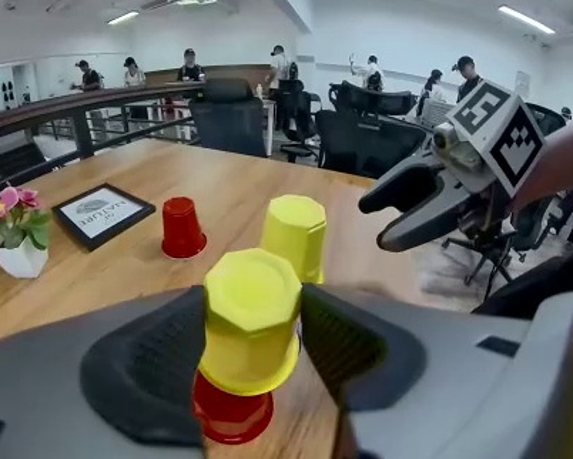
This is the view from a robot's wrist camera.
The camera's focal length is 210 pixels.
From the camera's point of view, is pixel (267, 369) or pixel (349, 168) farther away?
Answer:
pixel (349, 168)
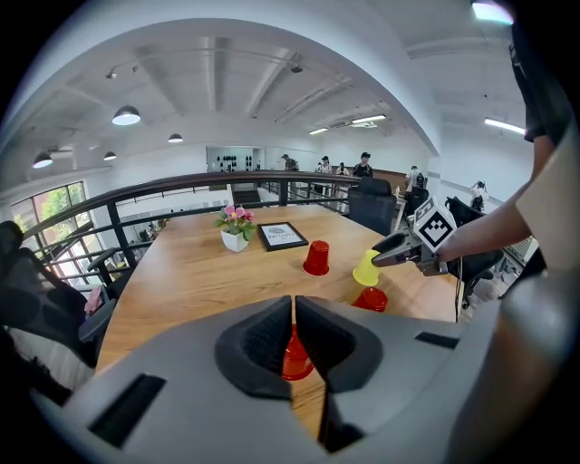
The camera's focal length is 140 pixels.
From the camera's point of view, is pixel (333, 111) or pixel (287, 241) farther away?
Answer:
pixel (333, 111)
